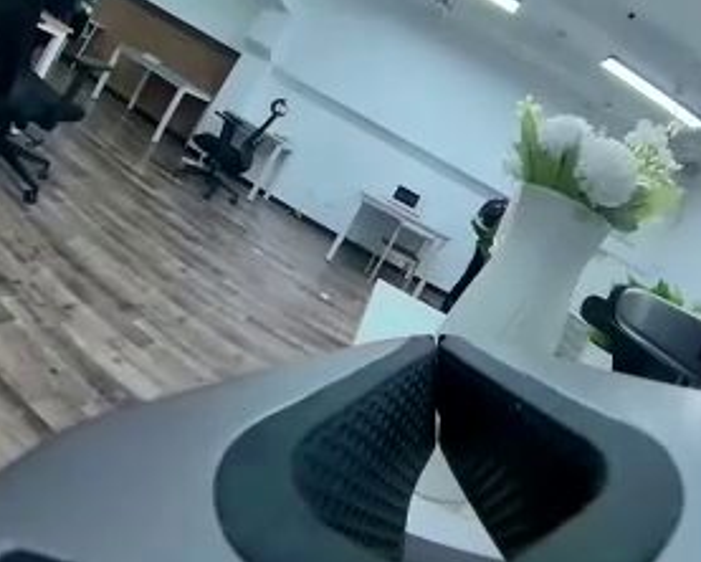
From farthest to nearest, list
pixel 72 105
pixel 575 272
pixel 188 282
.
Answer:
pixel 188 282 > pixel 72 105 > pixel 575 272

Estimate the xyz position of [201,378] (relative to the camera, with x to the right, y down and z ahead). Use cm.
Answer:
(-55.5, 37.9, 150.4)

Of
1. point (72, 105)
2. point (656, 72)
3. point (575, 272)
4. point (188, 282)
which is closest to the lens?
point (575, 272)

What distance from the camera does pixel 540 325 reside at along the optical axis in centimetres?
26.7

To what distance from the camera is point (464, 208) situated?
431.4 cm

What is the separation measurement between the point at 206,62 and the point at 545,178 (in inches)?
211.87

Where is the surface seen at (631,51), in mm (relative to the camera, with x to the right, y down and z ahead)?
(2670, -2022, 2548)

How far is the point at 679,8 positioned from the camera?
1.913 metres

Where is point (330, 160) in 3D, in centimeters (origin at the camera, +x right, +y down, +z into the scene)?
(-26.9, -138.9, 441.7)

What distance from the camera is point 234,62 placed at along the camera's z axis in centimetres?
435.4

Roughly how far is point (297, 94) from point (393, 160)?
56.54 inches

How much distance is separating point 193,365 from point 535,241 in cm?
151.4

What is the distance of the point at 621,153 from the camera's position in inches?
7.77

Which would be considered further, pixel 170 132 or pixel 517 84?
pixel 170 132

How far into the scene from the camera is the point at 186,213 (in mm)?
2834

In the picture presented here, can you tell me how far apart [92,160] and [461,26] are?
13.269 feet

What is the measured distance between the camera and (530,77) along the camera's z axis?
12.293 feet

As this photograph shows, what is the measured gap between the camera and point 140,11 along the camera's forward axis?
4.358 m

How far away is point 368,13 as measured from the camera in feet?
12.641

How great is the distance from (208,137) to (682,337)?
12.886 ft

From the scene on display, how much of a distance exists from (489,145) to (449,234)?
1.164 m

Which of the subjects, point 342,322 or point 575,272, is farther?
point 342,322

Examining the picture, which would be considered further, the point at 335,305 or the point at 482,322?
the point at 335,305
